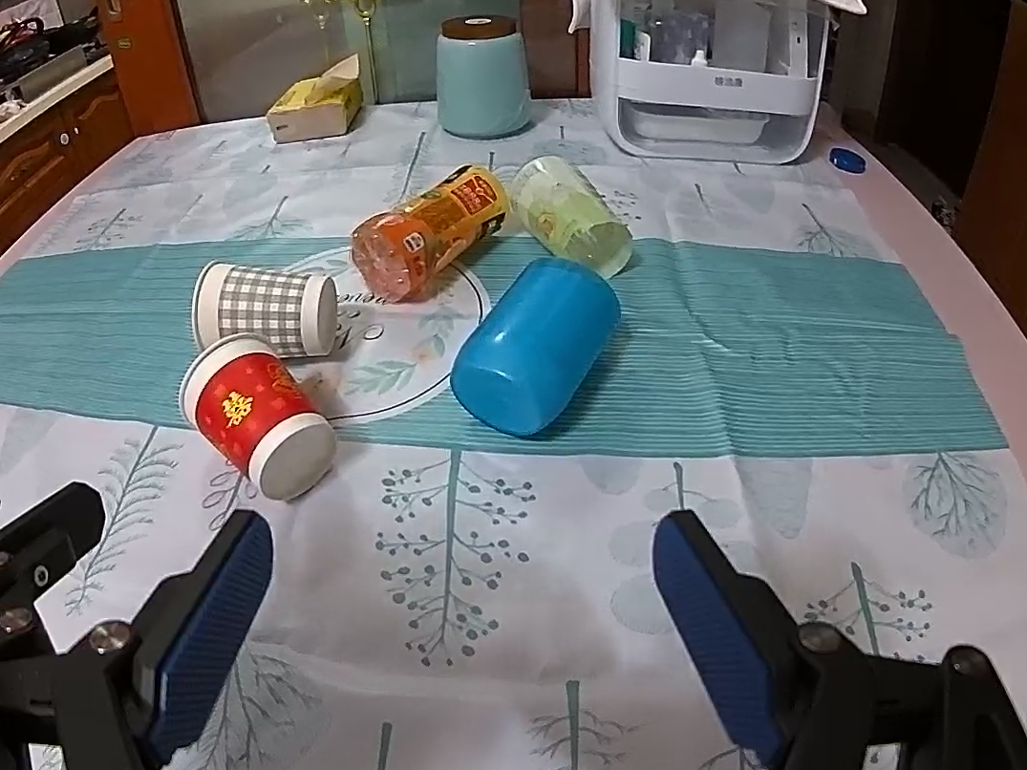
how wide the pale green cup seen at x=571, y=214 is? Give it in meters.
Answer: 0.059 m
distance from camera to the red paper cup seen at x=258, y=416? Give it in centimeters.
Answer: 28.7 cm
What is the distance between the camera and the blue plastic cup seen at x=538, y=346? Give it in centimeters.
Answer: 31.4 cm
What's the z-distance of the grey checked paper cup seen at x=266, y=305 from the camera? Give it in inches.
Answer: 14.0 in
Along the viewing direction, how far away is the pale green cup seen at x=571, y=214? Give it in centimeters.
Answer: 41.4 cm
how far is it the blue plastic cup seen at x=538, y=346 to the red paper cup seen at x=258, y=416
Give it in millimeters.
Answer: 153 mm
